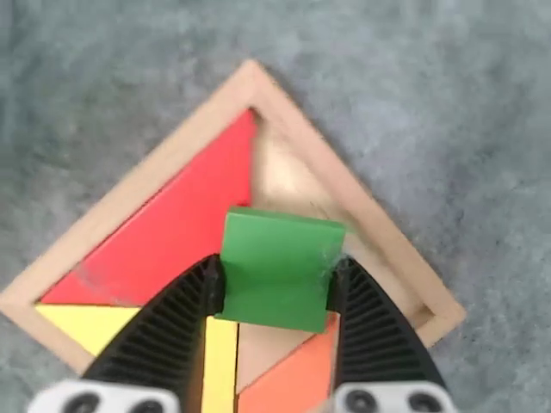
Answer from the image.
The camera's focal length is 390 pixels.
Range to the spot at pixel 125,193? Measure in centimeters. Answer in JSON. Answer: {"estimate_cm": 12.7}
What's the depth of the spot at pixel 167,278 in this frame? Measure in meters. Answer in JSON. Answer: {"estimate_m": 0.135}
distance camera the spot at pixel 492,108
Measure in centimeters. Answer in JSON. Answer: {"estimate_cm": 14.2}
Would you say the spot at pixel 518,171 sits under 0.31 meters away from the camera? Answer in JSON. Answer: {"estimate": true}
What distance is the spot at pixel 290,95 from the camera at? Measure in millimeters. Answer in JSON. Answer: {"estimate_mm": 134}
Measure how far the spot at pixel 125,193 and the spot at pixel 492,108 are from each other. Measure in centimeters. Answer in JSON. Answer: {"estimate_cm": 13.3}
